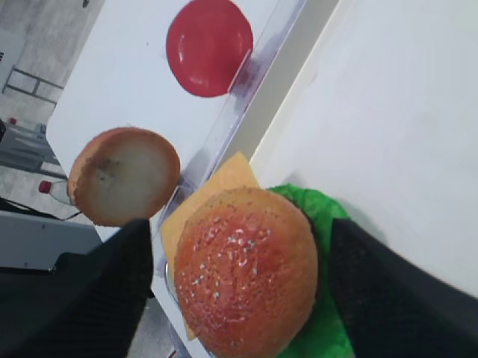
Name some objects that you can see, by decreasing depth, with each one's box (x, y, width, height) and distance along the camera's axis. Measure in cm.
plastic bottle: [38, 180, 36, 26], 101.1 cm
brown bun half: [68, 128, 112, 98], 31.5 cm
red tomato slice: [167, 0, 86, 97], 29.9 cm
yellow cheese slice: [161, 153, 98, 186], 24.2 cm
green lettuce: [270, 184, 83, 174], 21.0 cm
brown bun half: [174, 188, 144, 170], 18.5 cm

